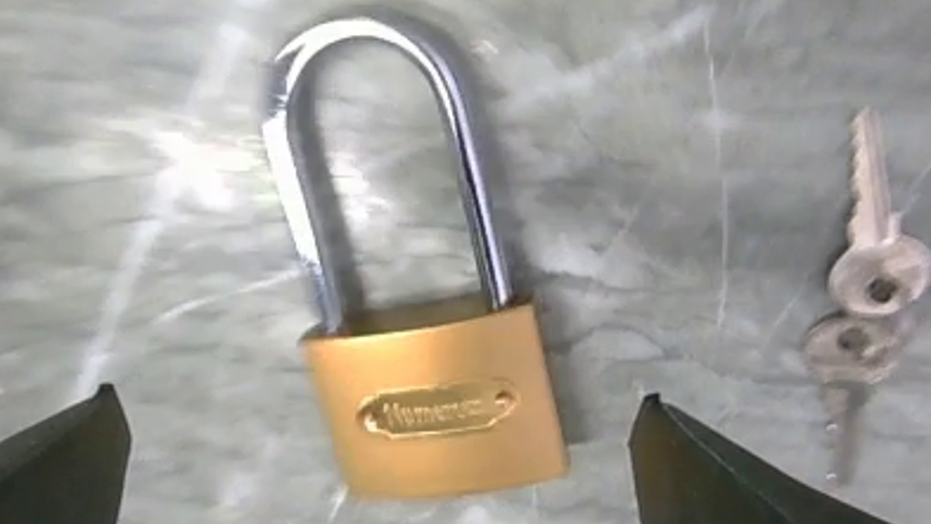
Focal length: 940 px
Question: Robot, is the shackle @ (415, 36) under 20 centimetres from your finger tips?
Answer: yes

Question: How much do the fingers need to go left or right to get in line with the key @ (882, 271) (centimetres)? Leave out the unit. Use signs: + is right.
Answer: +10.6

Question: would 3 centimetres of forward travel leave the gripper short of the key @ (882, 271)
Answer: yes

